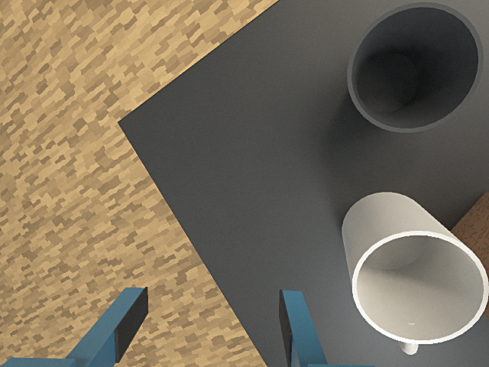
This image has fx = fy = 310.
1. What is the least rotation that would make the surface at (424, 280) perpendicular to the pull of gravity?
90°.
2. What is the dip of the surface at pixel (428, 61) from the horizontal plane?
81°.
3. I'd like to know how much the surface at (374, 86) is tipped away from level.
0°.
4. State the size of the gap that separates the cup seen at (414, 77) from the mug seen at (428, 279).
64 mm.
